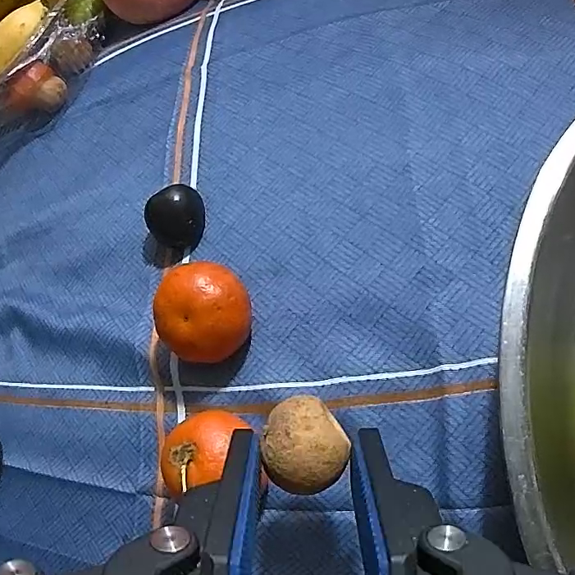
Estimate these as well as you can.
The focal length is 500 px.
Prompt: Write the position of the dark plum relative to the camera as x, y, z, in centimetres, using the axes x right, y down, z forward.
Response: (-5.1, -4.1, 20.1)

